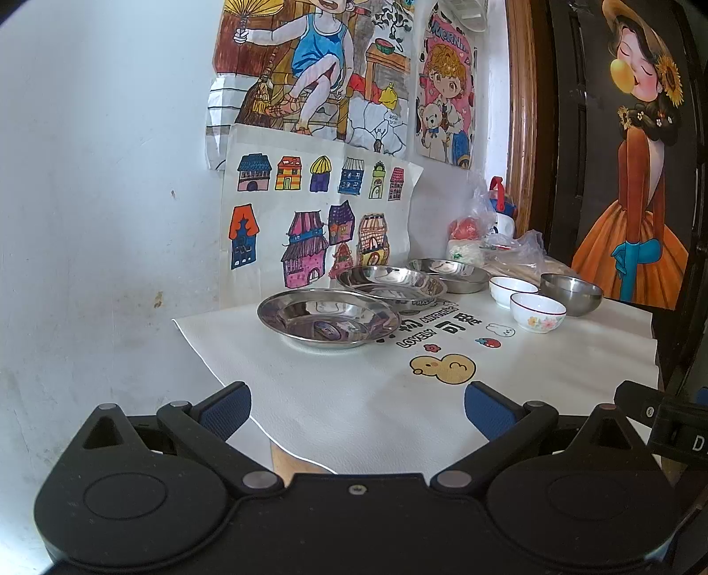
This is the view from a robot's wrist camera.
Query: Could you work out the distance between the surface at [115, 223] and the surface at [617, 137]? Answer in cm.
Result: 132.6 cm
Query: Could you work out the distance between the surface at [534, 347] and the surface at [399, 234]? Answer in cm.
Result: 34.2 cm
Query: Could you work out the distance between the surface at [144, 118] and the surface at [498, 349]? Answer in cm.
Result: 48.0 cm
Query: I want to know how far the surface at [115, 223] is from the camera. Answer in cm.
Result: 27.6 cm
Query: Give the depth of the surface at [601, 401] relative to the camera. Answer in cm.
Result: 25.4 cm
